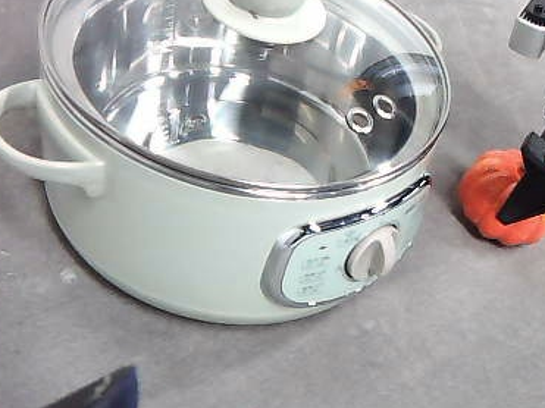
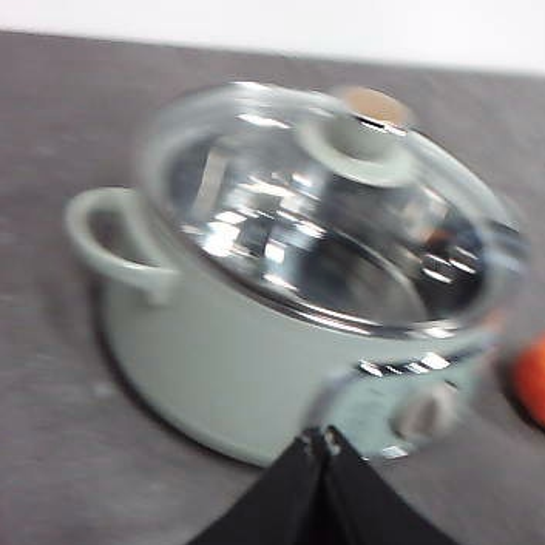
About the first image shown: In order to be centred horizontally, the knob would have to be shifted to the left.
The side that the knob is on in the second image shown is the right.
